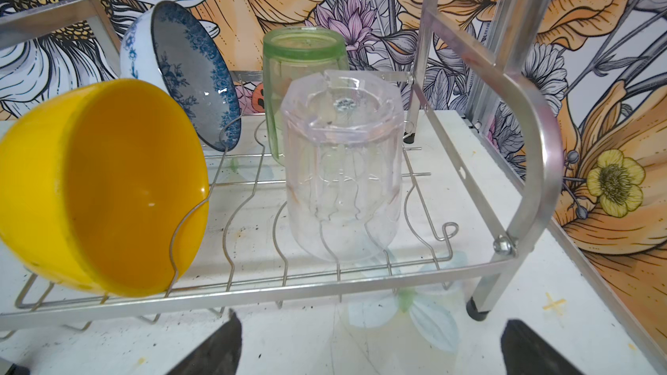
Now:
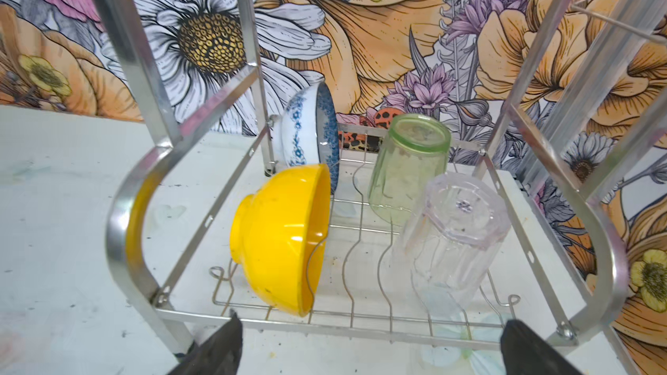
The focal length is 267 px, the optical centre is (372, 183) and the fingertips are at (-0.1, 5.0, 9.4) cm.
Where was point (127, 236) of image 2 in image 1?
out of view
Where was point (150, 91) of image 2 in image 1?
out of view
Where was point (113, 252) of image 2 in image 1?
out of view
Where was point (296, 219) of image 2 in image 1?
[51, 141]
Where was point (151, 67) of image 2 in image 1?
out of view
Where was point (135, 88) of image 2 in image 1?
out of view
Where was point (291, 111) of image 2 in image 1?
[124, 39]
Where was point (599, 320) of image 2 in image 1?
[536, 218]
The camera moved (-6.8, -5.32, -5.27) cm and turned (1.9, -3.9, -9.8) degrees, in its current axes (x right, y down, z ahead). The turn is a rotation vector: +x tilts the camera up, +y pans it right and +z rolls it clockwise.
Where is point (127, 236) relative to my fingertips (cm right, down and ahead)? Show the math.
Match in image 1: out of view, so can't triangulate
Depth by eye ≈ 14.9 cm
Right of the camera ≈ -13.7 cm
Down from the camera ≈ 2.7 cm
From the fingertips = (right, down, depth) - fingertips = (-13.7, 2.7, 14.9) - (-0.1, 5.0, 9.4) = (-13.6, -2.3, 5.5) cm
If I closed now, would that point be between the fingertips? no
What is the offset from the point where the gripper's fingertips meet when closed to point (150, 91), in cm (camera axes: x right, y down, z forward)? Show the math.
Match in image 1: out of view, so can't triangulate
Depth by eye ≈ 15.6 cm
Right of the camera ≈ -13.0 cm
Down from the camera ≈ -5.1 cm
From the fingertips = (right, down, depth) - fingertips = (-13.0, -5.1, 15.6) - (-0.1, 5.0, 9.4) = (-12.9, -10.1, 6.2) cm
If I closed now, would that point be between the fingertips? no
